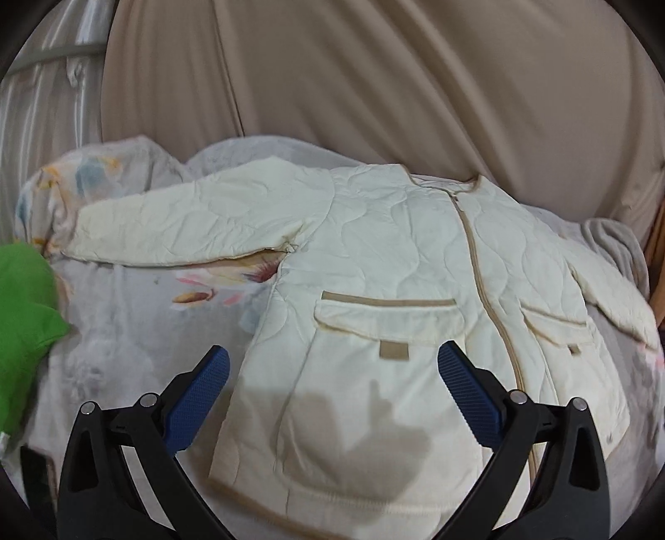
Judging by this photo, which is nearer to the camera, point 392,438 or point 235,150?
point 392,438

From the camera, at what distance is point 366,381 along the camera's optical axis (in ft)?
0.661

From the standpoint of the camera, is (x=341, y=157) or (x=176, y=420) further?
(x=341, y=157)

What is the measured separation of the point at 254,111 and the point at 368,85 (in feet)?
0.770

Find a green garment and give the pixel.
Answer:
(25, 312)

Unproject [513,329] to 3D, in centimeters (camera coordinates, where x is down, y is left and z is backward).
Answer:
(7.3, -22.2, -25.0)

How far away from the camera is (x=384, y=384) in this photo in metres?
0.201

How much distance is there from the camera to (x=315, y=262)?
0.329 meters

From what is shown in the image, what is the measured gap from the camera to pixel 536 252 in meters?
0.368

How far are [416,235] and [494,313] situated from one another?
6.50 inches

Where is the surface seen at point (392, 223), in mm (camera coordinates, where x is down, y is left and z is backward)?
(-73, -96, -392)

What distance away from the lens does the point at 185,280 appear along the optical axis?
289 mm

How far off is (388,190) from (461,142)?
18.2 centimetres

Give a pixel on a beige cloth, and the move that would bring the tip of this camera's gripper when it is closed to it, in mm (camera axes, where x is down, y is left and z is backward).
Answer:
(374, 83), offset (-362, -75, -228)

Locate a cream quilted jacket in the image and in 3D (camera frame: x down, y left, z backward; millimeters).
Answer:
(374, 258), at (-16, -57, -341)

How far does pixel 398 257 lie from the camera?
1.135 ft

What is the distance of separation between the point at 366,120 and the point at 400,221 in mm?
212

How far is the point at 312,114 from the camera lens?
17.03 inches

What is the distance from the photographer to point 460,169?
458mm

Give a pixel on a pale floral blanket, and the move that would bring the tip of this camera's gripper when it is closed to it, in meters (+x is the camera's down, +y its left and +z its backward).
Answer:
(124,332), offset (0.036, 0.234, -0.081)

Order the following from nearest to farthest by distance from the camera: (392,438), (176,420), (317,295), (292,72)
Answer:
1. (176,420)
2. (392,438)
3. (317,295)
4. (292,72)
